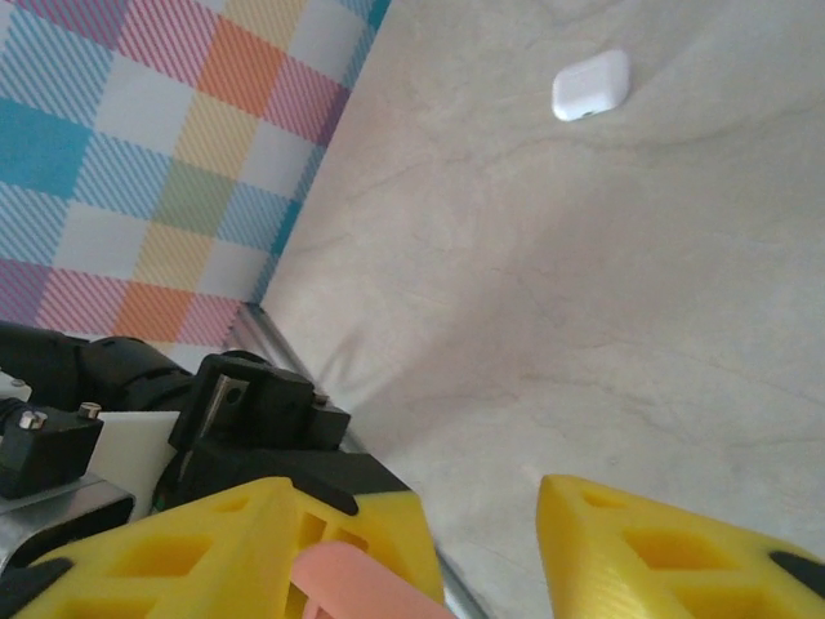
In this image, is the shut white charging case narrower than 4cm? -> no
